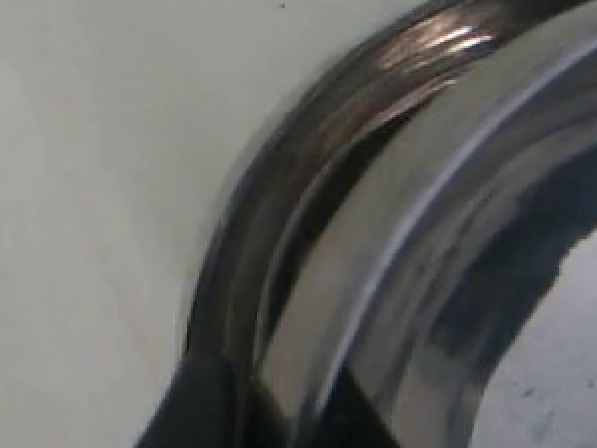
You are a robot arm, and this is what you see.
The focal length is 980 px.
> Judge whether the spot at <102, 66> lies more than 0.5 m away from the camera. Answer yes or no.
no
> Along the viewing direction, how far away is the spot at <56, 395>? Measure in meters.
0.212
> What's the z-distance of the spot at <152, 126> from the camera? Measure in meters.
0.212
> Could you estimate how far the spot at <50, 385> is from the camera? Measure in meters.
0.212
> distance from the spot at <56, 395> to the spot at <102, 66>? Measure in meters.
0.071
